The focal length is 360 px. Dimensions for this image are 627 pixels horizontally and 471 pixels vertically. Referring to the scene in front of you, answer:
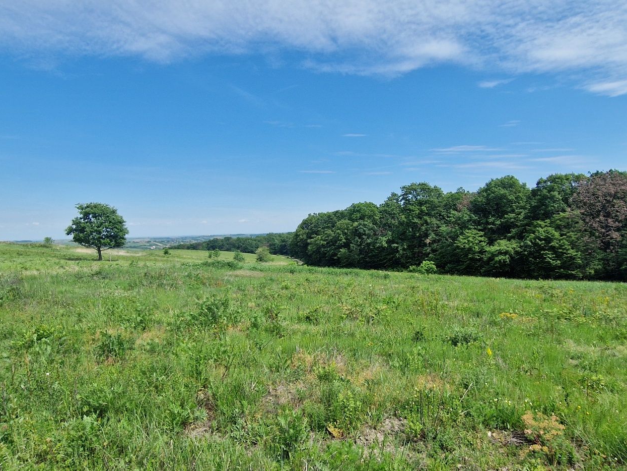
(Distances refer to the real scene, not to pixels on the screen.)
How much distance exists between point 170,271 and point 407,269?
36.1 m

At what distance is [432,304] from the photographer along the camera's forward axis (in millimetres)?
10942

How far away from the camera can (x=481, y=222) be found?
149 feet

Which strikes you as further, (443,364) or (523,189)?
(523,189)

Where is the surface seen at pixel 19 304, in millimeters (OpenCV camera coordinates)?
(-8837, 2079, 10821)

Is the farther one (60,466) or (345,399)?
(345,399)

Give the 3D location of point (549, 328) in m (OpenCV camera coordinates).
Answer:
(5.40, 2.13, 8.11)

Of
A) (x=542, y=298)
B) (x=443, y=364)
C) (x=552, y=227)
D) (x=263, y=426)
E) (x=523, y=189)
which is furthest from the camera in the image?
(x=523, y=189)

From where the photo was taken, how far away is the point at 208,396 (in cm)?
483

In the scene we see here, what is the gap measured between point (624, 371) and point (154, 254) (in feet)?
234

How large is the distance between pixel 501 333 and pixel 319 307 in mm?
4884

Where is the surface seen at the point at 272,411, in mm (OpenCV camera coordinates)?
(-507, 2209, 4487)

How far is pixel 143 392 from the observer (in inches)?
186

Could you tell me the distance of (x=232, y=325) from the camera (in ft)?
28.5

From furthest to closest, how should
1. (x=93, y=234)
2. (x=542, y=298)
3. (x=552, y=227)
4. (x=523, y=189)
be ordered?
(x=93, y=234)
(x=523, y=189)
(x=552, y=227)
(x=542, y=298)

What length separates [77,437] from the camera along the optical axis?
363 centimetres

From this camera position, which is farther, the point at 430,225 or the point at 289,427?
the point at 430,225

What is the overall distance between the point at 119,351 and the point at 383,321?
5853 millimetres

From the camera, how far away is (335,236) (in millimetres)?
66653

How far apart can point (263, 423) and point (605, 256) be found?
42887mm

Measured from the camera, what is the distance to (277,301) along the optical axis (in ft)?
39.2

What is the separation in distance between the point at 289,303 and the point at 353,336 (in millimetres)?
4540

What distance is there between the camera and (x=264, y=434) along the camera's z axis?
383 centimetres
